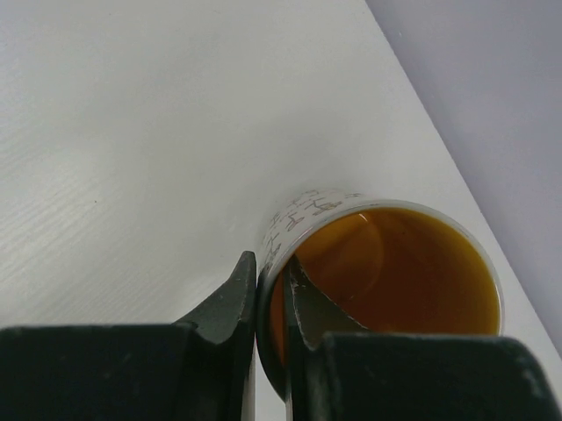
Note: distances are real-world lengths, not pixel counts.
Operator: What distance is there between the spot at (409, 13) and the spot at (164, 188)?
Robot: about 20.0 cm
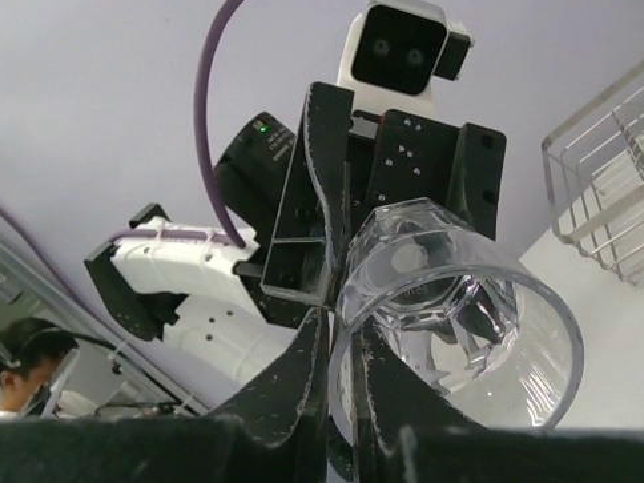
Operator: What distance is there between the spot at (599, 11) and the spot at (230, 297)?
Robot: about 74.6 cm
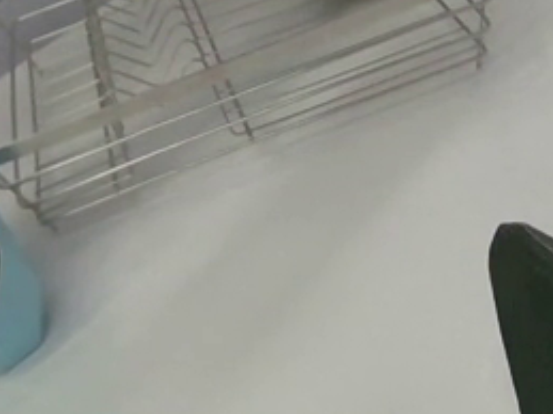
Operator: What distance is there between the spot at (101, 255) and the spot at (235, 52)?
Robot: about 24.6 cm
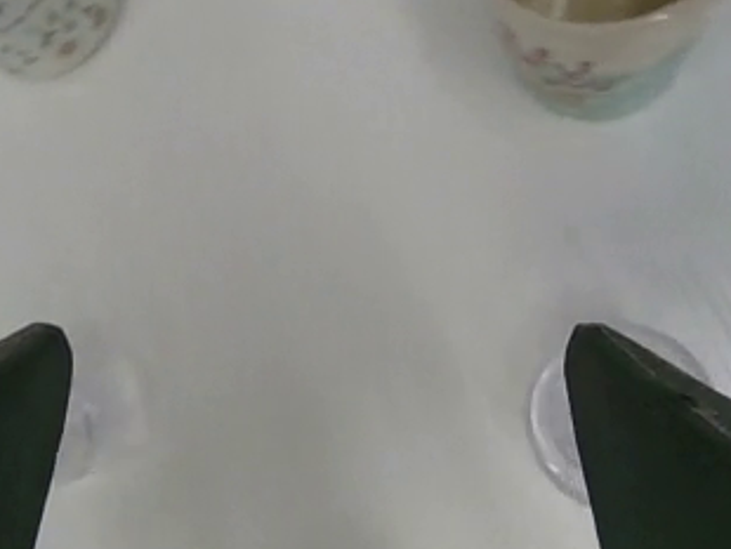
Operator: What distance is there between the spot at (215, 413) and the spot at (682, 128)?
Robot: about 24.2 cm
